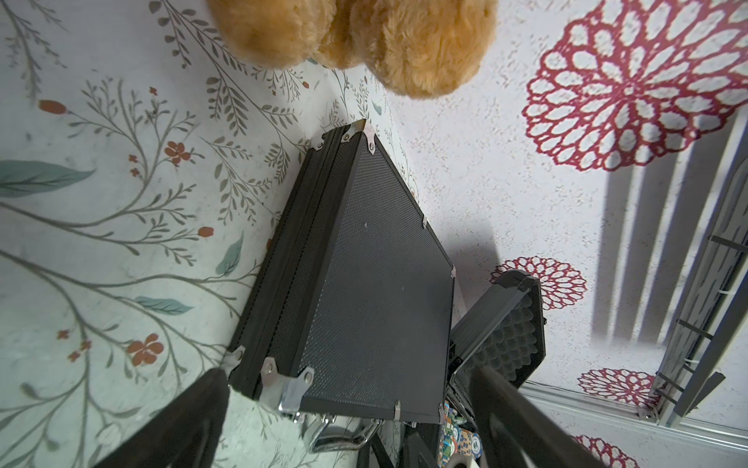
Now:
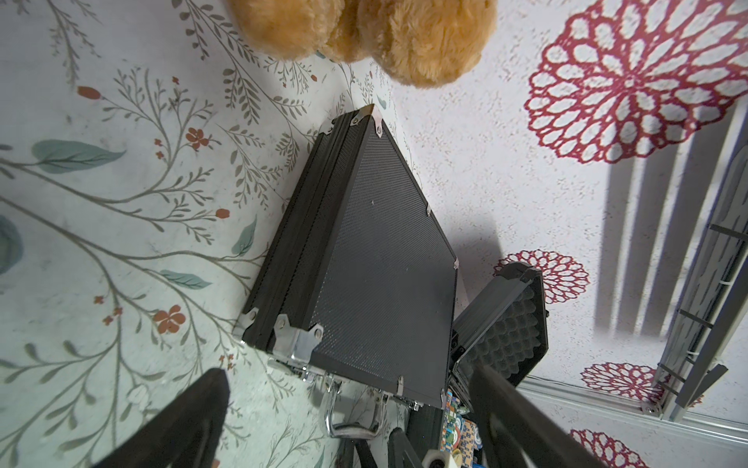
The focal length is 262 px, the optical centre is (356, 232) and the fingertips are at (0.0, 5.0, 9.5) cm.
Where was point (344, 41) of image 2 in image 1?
[336, 48]
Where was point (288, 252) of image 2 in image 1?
[278, 280]
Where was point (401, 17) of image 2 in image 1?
[394, 26]
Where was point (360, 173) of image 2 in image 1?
[352, 196]
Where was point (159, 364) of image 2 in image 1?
[133, 399]
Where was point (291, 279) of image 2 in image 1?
[280, 315]
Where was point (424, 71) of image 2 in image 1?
[419, 83]
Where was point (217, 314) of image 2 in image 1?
[200, 339]
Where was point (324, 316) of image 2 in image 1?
[315, 355]
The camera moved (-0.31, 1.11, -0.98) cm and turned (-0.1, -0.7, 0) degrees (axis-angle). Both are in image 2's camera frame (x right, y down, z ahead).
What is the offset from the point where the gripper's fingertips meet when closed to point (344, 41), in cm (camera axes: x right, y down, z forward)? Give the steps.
In image 1: (336, 48)
Lens distortion: small
Corrected for the turn = (336, 48) rotated by (0.1, 0.7, 0) degrees = (339, 47)
Shift in y = 47 - 41 = 6 px, too small to triangulate
Estimated depth ≈ 22.1 cm
Right of the camera ≈ -1.0 cm
Down from the camera ≈ -15.0 cm
Offset = (right, down, depth) - fingertips = (-1.0, -15.0, 22.1) - (0.0, 5.0, 9.5) = (-1.0, -20.0, 12.6) cm
Would the fingertips close on that exact spot? no
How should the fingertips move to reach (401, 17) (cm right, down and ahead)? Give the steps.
In image 1: (394, 26)
Lens distortion: small
Corrected for the turn = (394, 26) rotated by (0.1, 0.7, 0) degrees = (397, 25)
Shift in y = 25 - 17 = 8 px, too small to triangulate
Estimated depth ≈ 15.0 cm
Right of the camera ≈ 2.6 cm
Down from the camera ≈ -11.5 cm
Offset = (right, down, depth) - fingertips = (2.6, -11.5, 15.0) - (0.0, 5.0, 9.5) = (2.6, -16.5, 5.5) cm
Would the fingertips close on that exact spot? no
